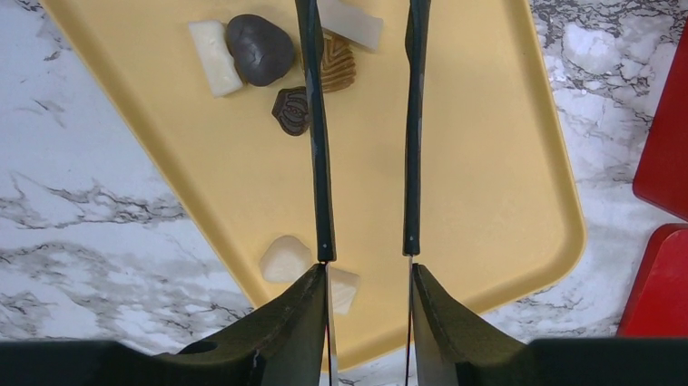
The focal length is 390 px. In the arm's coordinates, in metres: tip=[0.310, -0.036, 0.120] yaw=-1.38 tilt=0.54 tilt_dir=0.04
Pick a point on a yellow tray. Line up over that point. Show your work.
Yellow tray: pixel (504, 230)
Going straight down, the gripper lands at: (359, 195)
Gap right in the image ≈ 0.098 m
Gap up in the image ≈ -0.027 m
Image right, in the arm's axes = (cos(yaw), sin(yaw)) = (cos(-1.38), sin(-1.38)) = (0.190, -0.982)
Image up, in the arm's axes = (-sin(yaw), cos(yaw)) = (0.982, 0.190)
Move = gap right * image right + gap up * image up = 0.098 * (0.190, -0.982) + (-0.027) * (0.982, 0.190) = (-0.008, -0.101) m
New position = tip + move = (0.310, -0.036) + (-0.008, -0.101) = (0.302, -0.137) m
Length of the move = sqrt((-0.008)^2 + (-0.101)^2) = 0.101 m
Already lined up (within 0.02 m)? 0.101 >= 0.02, so no
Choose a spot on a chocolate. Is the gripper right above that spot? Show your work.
Chocolate: pixel (289, 108)
Going straight down, the gripper lands at: (359, 195)
Gap right in the image ≈ -0.037 m
Gap up in the image ≈ 0.054 m
Image right, in the arm's axes = (cos(yaw), sin(yaw)) = (cos(-1.38), sin(-1.38)) = (0.190, -0.982)
Image up, in the arm's axes = (-sin(yaw), cos(yaw)) = (0.982, 0.190)
Move = gap right * image right + gap up * image up = -0.037 * (0.190, -0.982) + 0.054 * (0.982, 0.190) = (0.046, 0.047) m
New position = tip + move = (0.310, -0.036) + (0.046, 0.047) = (0.356, 0.011) m
Length of the move = sqrt(0.046^2 + 0.047^2) = 0.066 m
Lined up (within 0.02 m)? 0.066 >= 0.02, so no
